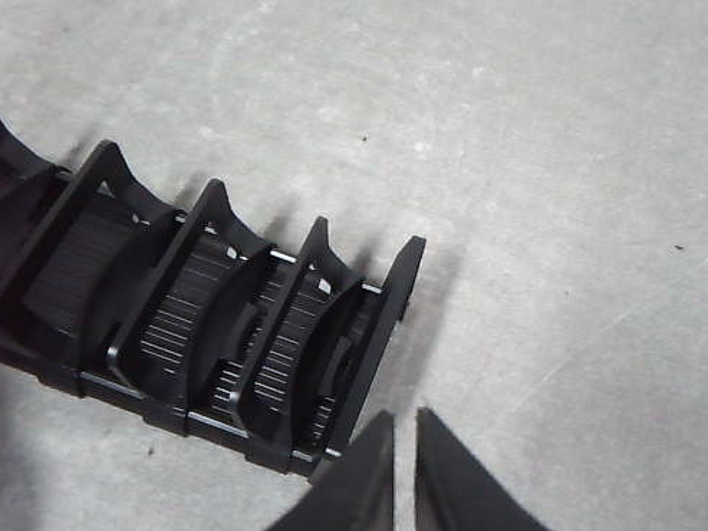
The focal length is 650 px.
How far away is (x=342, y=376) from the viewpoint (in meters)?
0.35

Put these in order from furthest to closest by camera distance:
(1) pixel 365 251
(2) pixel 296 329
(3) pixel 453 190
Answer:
(3) pixel 453 190 → (1) pixel 365 251 → (2) pixel 296 329

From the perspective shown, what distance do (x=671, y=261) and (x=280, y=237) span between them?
0.25 meters

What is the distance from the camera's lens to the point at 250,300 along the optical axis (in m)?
0.37

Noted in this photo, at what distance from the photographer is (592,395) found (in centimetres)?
36.7

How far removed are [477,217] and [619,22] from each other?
9.26 inches

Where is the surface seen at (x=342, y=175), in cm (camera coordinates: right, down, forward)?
(-0.7, -6.0, 43.1)

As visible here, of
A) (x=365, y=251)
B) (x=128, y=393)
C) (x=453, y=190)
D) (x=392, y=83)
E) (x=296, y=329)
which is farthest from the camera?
(x=392, y=83)

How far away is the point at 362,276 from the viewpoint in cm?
36.9

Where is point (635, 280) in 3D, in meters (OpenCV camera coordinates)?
(0.181, 0.010, 0.405)

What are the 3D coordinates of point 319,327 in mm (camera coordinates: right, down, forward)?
(-19, 34, 352)

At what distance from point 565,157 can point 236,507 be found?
0.31 m

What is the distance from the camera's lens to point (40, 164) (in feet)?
1.28

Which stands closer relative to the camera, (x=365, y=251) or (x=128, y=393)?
(x=128, y=393)

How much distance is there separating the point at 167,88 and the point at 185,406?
9.17 inches

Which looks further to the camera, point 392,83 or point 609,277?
point 392,83

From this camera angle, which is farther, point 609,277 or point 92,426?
point 609,277

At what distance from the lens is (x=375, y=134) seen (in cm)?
44.9

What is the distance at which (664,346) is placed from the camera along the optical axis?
1.262ft

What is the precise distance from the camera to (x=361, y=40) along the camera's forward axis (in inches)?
19.27

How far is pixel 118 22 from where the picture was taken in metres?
0.48

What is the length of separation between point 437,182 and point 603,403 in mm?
176
